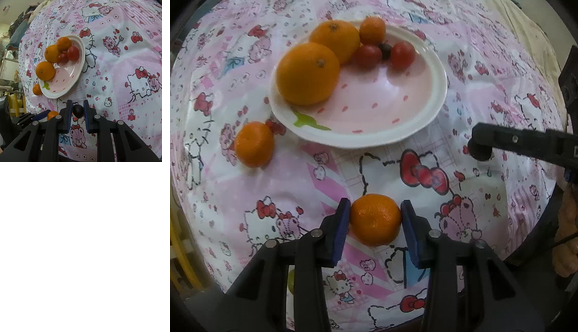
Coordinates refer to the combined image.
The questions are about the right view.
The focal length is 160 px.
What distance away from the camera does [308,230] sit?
0.129 meters

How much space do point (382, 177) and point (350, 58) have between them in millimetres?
143

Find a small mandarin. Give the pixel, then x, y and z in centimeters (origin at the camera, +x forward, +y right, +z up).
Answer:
[375,219], at (10.7, 0.1, -4.0)

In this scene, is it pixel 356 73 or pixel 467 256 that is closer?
pixel 467 256

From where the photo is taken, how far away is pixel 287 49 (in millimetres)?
151

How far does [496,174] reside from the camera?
0.486ft

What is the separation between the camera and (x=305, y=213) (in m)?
0.132

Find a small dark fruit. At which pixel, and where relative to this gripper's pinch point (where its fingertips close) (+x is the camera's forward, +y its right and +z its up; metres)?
(385, 50), offset (0.031, 0.014, 0.179)

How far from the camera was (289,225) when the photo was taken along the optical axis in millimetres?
124

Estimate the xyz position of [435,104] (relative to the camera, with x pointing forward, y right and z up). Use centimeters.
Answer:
(14.1, 6.0, 5.9)

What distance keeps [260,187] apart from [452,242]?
0.167 m

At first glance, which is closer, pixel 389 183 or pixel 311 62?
pixel 311 62

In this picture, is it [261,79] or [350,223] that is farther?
[261,79]

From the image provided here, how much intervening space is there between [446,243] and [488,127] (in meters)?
0.096

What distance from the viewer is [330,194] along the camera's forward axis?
0.458 ft

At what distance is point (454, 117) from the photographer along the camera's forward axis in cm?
16.2

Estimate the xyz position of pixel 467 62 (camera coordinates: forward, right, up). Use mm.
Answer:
(192, 159, 175)

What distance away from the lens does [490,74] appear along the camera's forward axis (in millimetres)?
192

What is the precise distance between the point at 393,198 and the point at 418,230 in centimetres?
6.4
